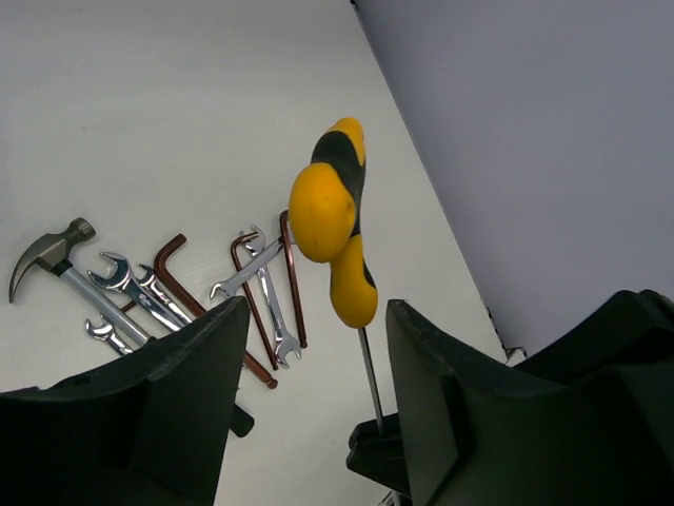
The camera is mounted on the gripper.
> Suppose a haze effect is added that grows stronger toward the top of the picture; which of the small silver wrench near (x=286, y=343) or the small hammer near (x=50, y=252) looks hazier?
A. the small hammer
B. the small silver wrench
A. the small hammer
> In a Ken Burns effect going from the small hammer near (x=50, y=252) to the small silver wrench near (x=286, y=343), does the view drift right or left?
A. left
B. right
B. right
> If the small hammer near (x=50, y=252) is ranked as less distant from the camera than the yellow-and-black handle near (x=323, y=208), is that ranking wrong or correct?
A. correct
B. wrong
B. wrong
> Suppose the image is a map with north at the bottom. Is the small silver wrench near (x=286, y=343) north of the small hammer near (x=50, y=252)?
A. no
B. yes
B. yes
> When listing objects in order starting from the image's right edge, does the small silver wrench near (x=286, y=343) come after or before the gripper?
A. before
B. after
B. after
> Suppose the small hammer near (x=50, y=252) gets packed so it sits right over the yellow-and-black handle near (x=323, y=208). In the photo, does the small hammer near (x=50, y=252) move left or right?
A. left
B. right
B. right
